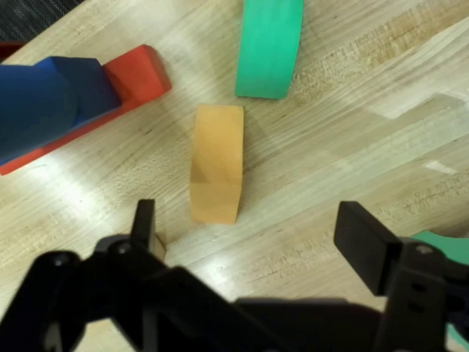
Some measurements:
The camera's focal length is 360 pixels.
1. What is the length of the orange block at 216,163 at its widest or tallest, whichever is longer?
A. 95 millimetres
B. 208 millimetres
A
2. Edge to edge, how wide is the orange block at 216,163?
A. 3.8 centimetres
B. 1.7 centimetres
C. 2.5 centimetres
A
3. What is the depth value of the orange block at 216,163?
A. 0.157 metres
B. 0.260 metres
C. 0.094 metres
B
